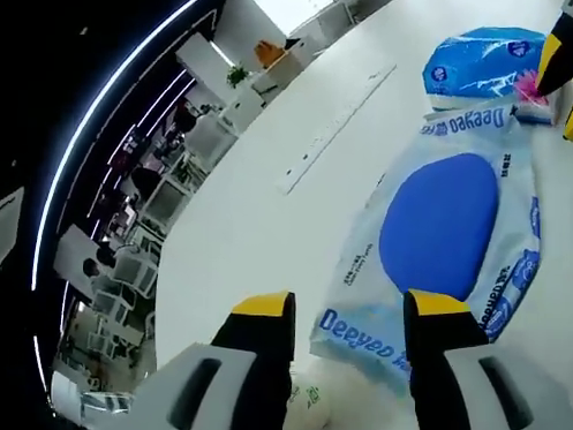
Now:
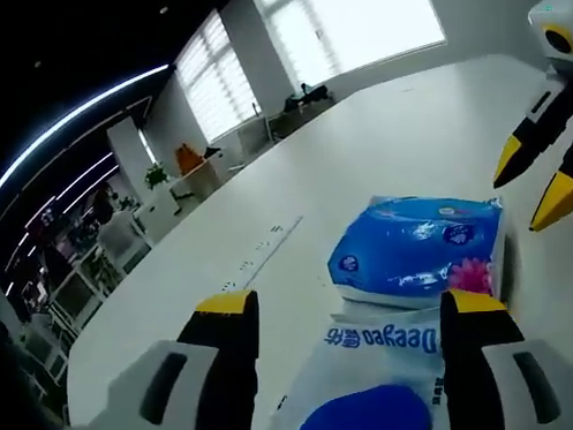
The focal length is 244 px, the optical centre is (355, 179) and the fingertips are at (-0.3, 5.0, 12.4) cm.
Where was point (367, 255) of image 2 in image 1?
[452, 66]
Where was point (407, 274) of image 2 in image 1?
[483, 79]
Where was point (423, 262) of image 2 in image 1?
[494, 70]
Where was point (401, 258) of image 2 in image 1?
[477, 68]
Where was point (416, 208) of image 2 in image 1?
[486, 33]
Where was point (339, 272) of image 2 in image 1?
[431, 81]
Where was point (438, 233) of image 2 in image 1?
[504, 47]
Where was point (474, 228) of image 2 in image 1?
[530, 44]
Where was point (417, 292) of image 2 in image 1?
[490, 93]
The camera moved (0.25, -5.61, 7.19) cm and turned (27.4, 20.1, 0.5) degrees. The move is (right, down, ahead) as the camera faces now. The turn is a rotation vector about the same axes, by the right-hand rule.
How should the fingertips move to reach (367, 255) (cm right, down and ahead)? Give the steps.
In image 1: (452, 66)
Lens distortion: too large to triangulate
Depth ≈ 18.0 cm
Right of the camera ≈ 0.9 cm
Down from the camera ≈ 5.8 cm
Offset = (right, down, depth) - fingertips = (0.9, 5.8, 18.0) - (-0.3, 5.0, 12.4) = (1.2, 0.8, 5.6) cm
Would closing now pinch that exact spot? no
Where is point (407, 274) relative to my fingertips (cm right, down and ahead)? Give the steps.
In image 1: (483, 79)
Lens distortion: too large to triangulate
Depth ≈ 16.2 cm
Right of the camera ≈ 3.7 cm
Down from the camera ≈ 6.8 cm
Offset = (right, down, depth) - fingertips = (3.7, 6.8, 16.2) - (-0.3, 5.0, 12.4) = (4.0, 1.8, 3.8) cm
Would closing now pinch that exact spot? no
